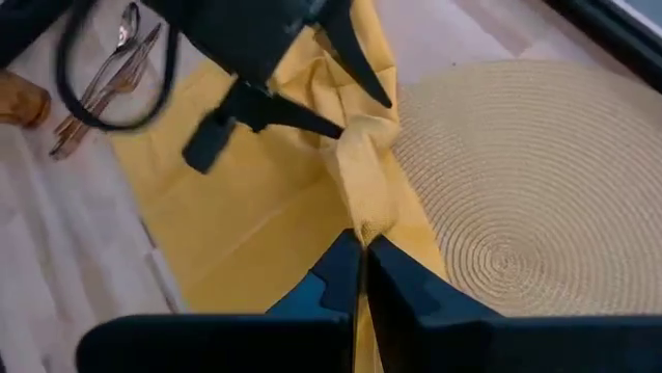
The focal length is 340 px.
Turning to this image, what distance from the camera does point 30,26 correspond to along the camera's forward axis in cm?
49.8

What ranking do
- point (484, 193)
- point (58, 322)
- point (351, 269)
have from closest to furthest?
point (351, 269)
point (484, 193)
point (58, 322)

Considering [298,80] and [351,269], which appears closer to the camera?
[351,269]

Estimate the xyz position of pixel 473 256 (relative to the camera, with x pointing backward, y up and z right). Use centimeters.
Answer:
(-29.3, -6.1, 12.5)

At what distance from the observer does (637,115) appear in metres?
0.279

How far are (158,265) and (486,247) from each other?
34.2cm

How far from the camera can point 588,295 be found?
265 mm

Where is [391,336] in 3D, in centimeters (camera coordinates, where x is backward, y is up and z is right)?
(-7.4, -3.3, 1.3)

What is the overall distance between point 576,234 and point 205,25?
12.31 inches

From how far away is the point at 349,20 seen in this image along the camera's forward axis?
20.4 centimetres

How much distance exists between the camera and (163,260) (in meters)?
0.377

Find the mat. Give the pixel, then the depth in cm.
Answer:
(518, 178), 29.4 cm

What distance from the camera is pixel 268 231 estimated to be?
1.139 ft

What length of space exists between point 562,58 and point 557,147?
8.3cm

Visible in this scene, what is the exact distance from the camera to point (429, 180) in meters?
0.315

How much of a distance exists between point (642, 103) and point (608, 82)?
0.030 m

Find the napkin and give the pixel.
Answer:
(368, 220)

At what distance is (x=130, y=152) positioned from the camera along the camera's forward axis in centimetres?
41.7

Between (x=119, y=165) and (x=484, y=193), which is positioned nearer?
(x=484, y=193)
